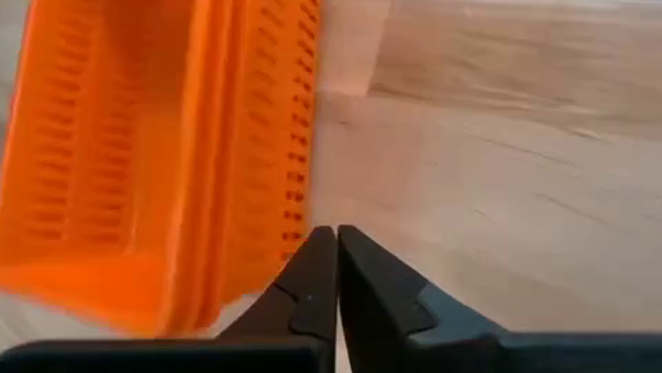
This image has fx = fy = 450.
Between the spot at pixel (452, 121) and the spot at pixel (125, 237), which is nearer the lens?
the spot at pixel (452, 121)
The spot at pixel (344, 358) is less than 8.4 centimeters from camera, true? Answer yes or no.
no
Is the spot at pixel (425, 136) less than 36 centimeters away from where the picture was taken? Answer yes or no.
yes
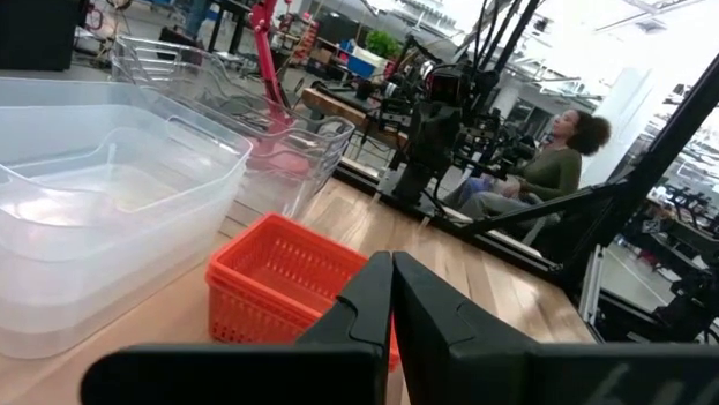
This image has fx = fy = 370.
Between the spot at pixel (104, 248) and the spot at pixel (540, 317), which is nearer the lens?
the spot at pixel (104, 248)
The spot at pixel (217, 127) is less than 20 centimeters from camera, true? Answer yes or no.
no
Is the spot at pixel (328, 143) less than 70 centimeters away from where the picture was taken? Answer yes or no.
yes
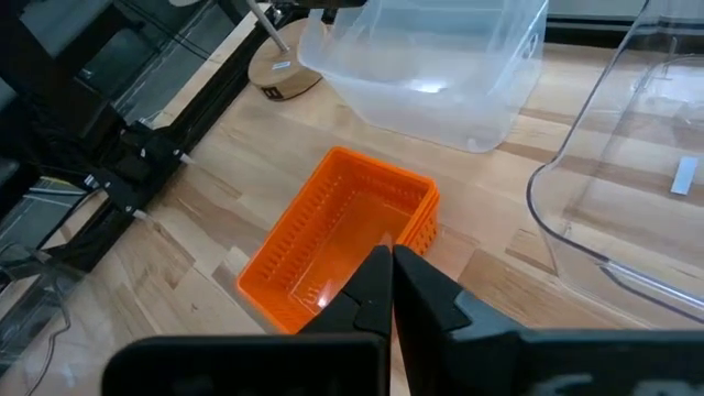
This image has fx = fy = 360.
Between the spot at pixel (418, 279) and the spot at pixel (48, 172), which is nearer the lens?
the spot at pixel (418, 279)
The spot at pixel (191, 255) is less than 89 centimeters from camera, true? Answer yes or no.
yes
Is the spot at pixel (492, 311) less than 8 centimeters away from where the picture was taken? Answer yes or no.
yes
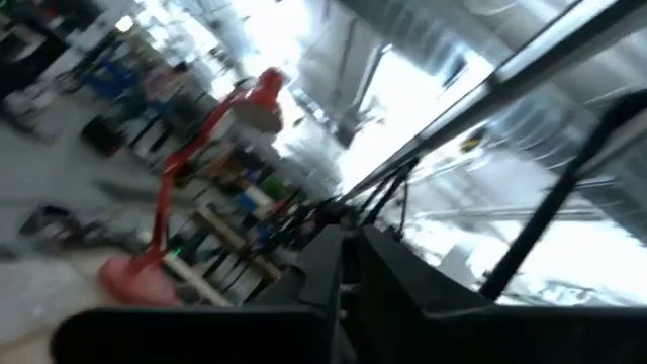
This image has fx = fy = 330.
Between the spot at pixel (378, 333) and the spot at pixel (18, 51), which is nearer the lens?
the spot at pixel (378, 333)
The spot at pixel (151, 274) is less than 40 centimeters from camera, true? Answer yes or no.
no
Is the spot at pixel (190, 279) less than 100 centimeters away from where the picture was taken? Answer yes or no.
yes
